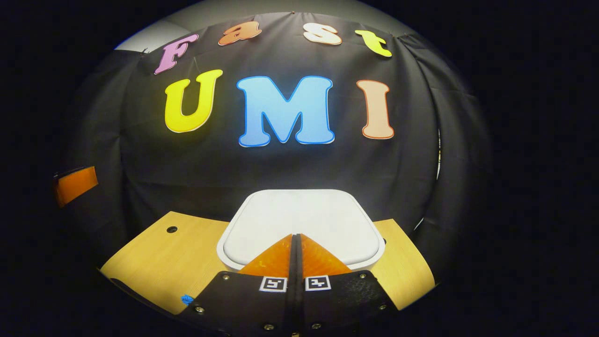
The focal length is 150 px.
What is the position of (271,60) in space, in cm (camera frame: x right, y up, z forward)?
(-9.4, 47.8, 40.6)

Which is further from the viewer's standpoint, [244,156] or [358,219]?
[244,156]

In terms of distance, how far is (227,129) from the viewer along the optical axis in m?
0.472

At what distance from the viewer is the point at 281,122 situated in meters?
0.478

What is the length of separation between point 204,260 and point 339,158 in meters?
0.617

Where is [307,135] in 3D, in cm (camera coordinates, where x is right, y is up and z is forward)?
(3.9, 14.0, 49.8)

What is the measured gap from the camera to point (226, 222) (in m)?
0.535

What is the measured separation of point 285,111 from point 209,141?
0.303m

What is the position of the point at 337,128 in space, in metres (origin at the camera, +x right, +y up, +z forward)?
(0.147, 0.179, 0.499)

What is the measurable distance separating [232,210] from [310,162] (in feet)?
1.255

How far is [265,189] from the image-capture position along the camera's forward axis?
1.779 feet

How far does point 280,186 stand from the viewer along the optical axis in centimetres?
54.4

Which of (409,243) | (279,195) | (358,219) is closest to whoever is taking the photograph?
(358,219)

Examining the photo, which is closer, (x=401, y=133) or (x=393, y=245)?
(x=393, y=245)

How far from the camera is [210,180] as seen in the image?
1.699ft

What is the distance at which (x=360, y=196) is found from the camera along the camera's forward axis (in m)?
0.586

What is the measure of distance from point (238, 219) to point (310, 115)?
1.419 ft

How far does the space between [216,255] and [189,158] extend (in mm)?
425

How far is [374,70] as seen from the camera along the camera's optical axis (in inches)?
16.73

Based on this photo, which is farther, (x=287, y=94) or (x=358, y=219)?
(x=287, y=94)

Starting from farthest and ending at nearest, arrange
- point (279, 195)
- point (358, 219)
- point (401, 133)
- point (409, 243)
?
1. point (401, 133)
2. point (409, 243)
3. point (279, 195)
4. point (358, 219)

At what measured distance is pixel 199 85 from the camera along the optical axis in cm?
40.6

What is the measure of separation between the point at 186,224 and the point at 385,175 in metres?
0.887
